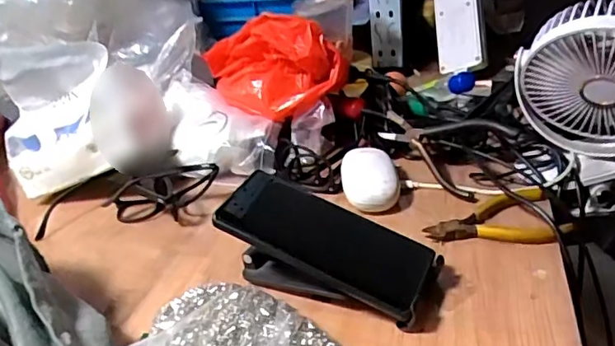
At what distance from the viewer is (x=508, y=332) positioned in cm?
38.3

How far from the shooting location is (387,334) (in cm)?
38.9

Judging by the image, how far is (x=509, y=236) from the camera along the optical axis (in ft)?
1.524

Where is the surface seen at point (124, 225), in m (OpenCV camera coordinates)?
(-0.189, 0.054, 0.563)

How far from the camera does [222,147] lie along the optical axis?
0.594 metres

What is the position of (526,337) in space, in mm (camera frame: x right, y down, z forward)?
(151, 113, 376)

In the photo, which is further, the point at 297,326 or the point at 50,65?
the point at 50,65

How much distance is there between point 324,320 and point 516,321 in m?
0.139

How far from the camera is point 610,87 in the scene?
1.682 feet

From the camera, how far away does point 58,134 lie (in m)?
0.595

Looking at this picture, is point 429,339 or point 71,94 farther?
point 71,94

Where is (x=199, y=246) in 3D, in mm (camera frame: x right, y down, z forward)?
(-100, 69, 508)

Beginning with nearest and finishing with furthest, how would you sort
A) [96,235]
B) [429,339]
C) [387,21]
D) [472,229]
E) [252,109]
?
[429,339] < [472,229] < [96,235] < [252,109] < [387,21]

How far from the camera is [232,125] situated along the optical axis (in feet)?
1.993

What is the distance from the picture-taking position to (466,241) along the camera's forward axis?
18.52 inches

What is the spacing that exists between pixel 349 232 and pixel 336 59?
243 mm

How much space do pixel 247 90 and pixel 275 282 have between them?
268 mm

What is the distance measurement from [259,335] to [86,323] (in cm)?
12.0

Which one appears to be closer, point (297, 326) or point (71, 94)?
point (297, 326)

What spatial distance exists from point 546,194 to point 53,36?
24.98 inches

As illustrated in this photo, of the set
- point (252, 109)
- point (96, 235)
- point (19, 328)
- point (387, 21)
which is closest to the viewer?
point (19, 328)

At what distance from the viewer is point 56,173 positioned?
58.7 cm

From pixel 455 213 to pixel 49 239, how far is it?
407 millimetres
